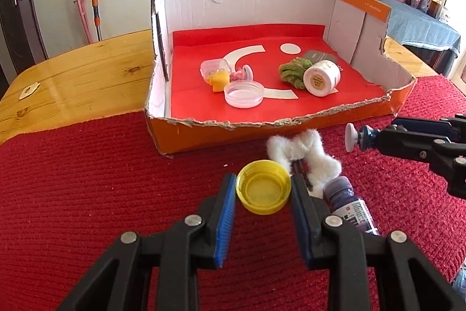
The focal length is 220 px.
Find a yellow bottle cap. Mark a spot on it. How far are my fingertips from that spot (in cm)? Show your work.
Where the fingertips would meet: pixel (262, 181), depth ≈ 13.1 cm
Yellow bottle cap: pixel (263, 192), depth ≈ 12.0 cm
Forward = object depth - fingertip depth = 12.0 - 13.1 = -1.1 cm
Right of the fingertips ≈ 0.1 cm
Down from the fingertips ≈ 0.4 cm
Straight-line distance = √(forward² + right² + down²) = √((-1.1)² + 0.1² + 0.4²) = 1.2 cm
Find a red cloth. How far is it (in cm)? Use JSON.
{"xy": [84, 198], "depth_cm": 13.1}
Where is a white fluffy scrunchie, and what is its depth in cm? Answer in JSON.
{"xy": [307, 157], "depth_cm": 17.4}
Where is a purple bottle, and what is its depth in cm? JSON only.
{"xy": [348, 204], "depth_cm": 13.3}
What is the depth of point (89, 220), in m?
0.12
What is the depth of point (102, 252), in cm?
10.6
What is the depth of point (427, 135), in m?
0.11
